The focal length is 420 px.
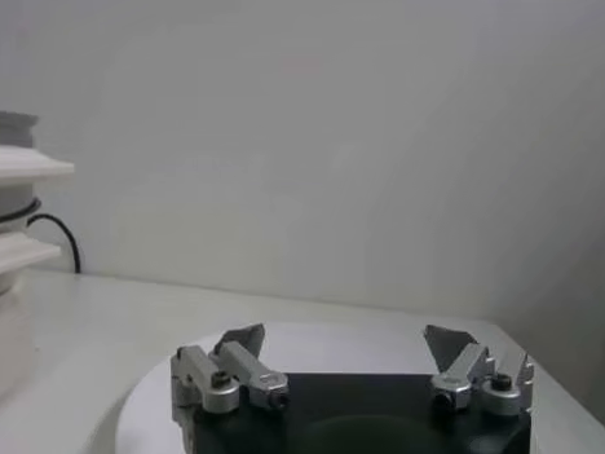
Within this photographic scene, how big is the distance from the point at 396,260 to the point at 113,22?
51.2 cm

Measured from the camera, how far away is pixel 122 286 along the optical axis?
614mm

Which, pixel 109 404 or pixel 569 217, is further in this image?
pixel 569 217

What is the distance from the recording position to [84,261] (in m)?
0.642

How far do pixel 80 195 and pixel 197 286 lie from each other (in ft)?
0.687

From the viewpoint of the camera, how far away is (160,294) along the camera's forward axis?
0.602m

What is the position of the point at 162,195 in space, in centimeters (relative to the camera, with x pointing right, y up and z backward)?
(-20.0, 4.4, -62.0)

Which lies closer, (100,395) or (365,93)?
(100,395)

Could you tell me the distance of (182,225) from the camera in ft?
2.054

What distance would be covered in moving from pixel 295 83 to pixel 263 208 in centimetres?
18.0

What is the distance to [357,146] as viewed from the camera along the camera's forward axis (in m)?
0.597

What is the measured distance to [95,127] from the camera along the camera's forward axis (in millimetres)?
607

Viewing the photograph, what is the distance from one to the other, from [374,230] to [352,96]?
0.632ft

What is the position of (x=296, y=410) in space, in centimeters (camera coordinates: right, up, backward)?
(-0.2, -6.1, -14.1)

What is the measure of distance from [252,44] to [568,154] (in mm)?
473

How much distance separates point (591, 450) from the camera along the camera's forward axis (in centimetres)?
35.2

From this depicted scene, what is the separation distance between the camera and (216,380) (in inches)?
5.67

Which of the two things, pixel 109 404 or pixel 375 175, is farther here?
pixel 375 175

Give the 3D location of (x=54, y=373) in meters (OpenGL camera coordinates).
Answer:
(-0.221, -0.131, -0.388)

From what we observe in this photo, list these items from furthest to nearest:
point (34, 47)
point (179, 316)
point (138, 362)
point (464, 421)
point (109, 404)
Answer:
point (34, 47), point (179, 316), point (138, 362), point (109, 404), point (464, 421)

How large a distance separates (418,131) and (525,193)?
18.5cm

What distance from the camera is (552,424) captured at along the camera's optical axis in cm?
38.4

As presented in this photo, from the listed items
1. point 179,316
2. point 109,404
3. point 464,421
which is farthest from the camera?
point 179,316
